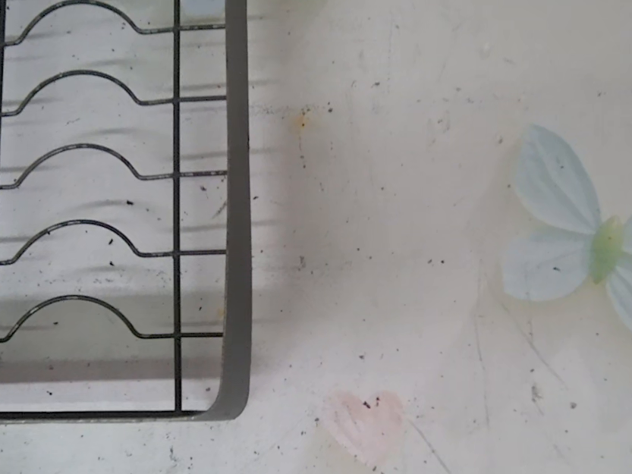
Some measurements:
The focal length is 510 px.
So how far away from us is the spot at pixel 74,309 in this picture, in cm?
25
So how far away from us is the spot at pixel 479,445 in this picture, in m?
0.23
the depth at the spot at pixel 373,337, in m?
0.24
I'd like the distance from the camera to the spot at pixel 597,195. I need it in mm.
263
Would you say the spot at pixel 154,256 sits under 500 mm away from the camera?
Yes
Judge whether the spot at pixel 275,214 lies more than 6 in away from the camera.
Yes
